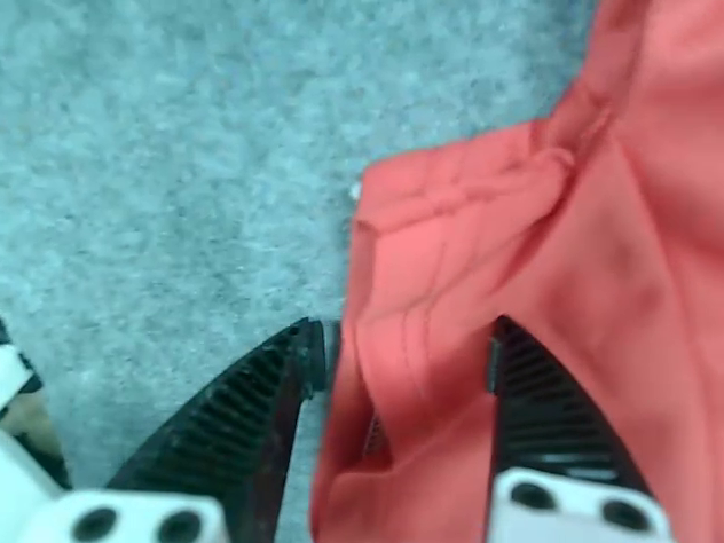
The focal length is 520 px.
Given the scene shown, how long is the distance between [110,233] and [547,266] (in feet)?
0.304

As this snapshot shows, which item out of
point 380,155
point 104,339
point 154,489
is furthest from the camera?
point 104,339

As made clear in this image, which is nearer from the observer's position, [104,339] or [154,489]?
[154,489]

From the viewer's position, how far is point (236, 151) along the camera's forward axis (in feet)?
0.336

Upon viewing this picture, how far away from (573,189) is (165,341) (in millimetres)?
97

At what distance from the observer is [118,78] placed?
9.6 cm

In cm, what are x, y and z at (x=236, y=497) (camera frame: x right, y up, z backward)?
(-1.9, -3.5, -8.0)

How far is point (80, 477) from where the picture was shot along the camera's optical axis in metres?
0.148

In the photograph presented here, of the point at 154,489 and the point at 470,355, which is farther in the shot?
the point at 470,355

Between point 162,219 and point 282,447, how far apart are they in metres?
0.053

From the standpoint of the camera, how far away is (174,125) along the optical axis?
0.329ft

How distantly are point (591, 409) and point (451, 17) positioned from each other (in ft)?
0.236

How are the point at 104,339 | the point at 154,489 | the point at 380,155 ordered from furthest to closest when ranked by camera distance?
1. the point at 104,339
2. the point at 380,155
3. the point at 154,489

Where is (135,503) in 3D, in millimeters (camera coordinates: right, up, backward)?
(-32, -33, -74)

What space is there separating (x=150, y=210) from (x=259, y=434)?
2.05 inches

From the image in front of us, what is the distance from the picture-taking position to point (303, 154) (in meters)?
0.102

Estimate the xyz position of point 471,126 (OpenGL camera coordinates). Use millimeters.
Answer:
(20, 27, -97)

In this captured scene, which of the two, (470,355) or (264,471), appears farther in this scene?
(470,355)

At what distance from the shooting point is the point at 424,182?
100mm

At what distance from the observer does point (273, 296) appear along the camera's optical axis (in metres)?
0.119

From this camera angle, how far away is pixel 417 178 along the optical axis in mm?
101

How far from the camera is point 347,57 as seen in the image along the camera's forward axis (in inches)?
3.65

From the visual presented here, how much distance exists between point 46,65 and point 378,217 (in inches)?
2.68
